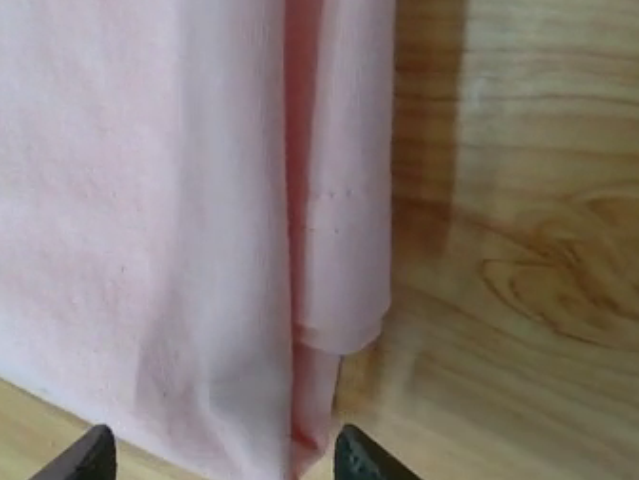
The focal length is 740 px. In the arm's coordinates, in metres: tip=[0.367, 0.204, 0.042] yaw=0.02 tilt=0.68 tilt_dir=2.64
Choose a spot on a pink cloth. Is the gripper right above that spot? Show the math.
Pink cloth: at (77, 132)
Spot straight below the gripper: (237, 437)
Error right in the picture ≈ -0.049 m
Error up in the picture ≈ 0.053 m
Picture right, in the arm's axes = (cos(yaw), sin(yaw)) = (cos(0.02), sin(0.02)) = (1.000, 0.020)
Picture up, in the arm's axes = (-sin(yaw), cos(yaw)) = (-0.020, 1.000)
Move = error right × picture right + error up × picture up = -0.049 × (1.000, 0.020) + 0.053 × (-0.020, 1.000) = (-0.050, 0.052) m
Goal = tip + move = (0.367, 0.204) + (-0.050, 0.052) = (0.317, 0.256) m
Length of the move = √((-0.050)² + 0.052²) = 0.072 m
Lined up (within 0.02 m)? 0.072 ≥ 0.02, so no
